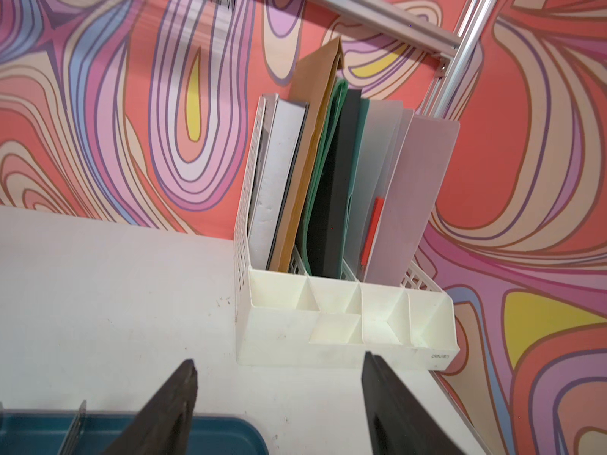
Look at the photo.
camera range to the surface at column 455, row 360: 41.9 cm
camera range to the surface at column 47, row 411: 20.1 cm
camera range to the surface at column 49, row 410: 20.5 cm
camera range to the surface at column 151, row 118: 45.7 cm
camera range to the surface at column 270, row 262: 41.0 cm
